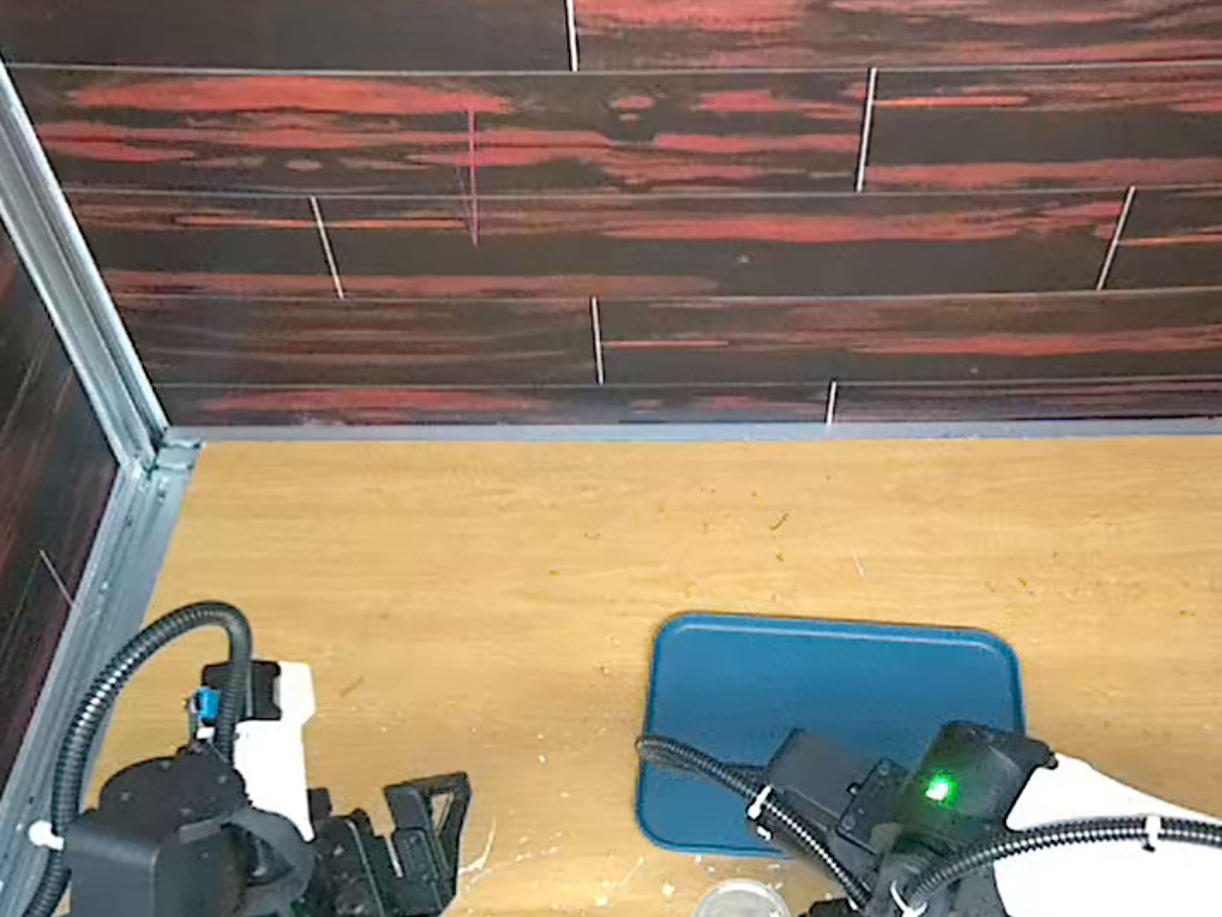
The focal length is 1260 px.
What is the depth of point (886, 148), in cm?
100.2
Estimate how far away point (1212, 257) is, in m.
1.091
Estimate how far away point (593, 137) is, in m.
0.988
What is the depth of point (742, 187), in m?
1.027
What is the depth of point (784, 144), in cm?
99.3
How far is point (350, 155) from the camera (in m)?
1.009
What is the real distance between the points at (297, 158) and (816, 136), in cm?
41.7
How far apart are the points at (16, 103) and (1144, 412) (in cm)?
105.4
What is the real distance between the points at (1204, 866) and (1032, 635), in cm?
58.6
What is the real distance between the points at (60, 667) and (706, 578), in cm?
57.8
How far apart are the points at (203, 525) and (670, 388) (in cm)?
45.8
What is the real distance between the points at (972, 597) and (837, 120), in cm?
41.8
